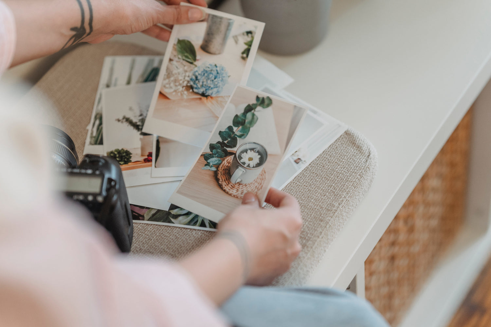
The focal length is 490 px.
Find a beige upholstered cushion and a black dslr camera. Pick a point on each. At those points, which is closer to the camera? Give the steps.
Beige upholstered cushion: at (309, 186), depth ≈ 58.8 cm
Black dslr camera: at (94, 186), depth ≈ 47.4 cm
Depths: 47.4 < 58.8
Closer to the camera: black dslr camera
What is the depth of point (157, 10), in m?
0.657
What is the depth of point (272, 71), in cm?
73.7
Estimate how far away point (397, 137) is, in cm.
64.6
